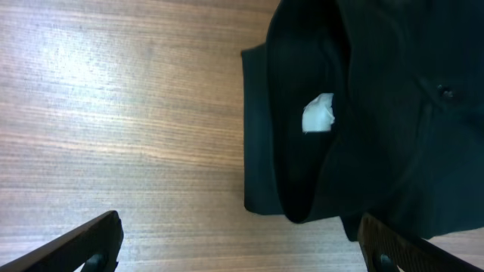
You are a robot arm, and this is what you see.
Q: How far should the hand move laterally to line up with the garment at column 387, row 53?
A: Should be 5.4 inches right.
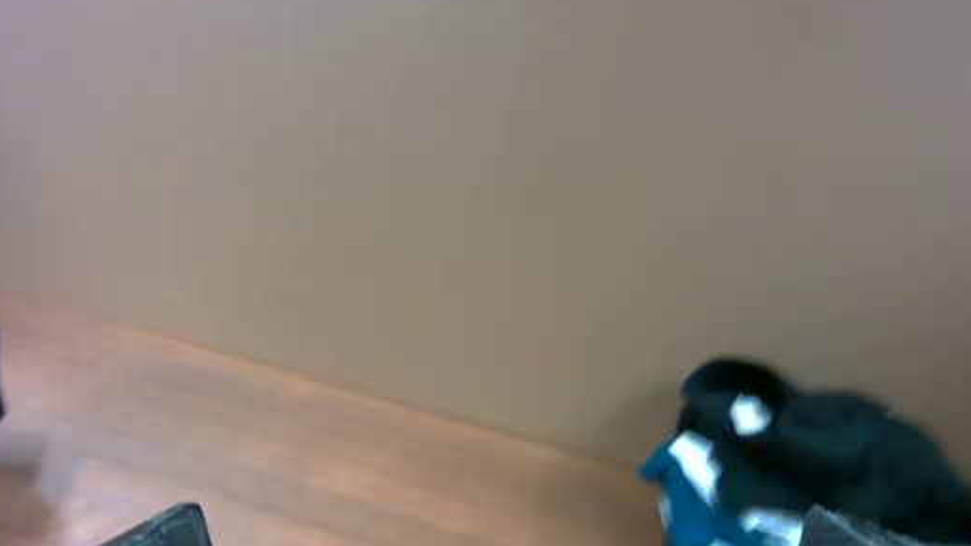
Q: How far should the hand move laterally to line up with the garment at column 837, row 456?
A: Should be 9.0 inches right.
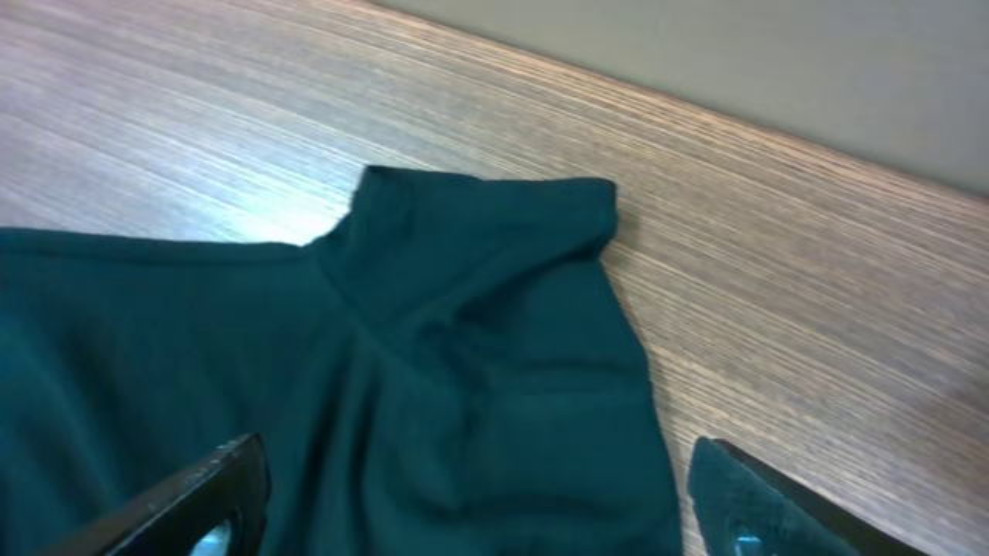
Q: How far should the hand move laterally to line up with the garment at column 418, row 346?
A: Should be 1.5 inches left.
